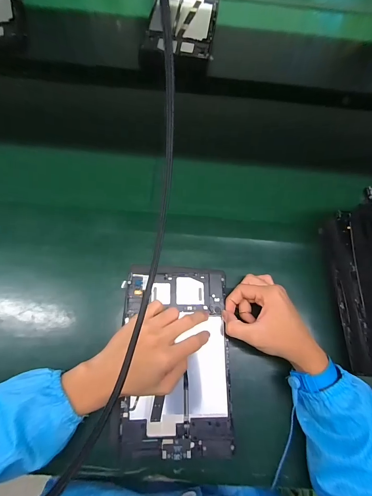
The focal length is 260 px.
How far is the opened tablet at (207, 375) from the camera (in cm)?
38.0
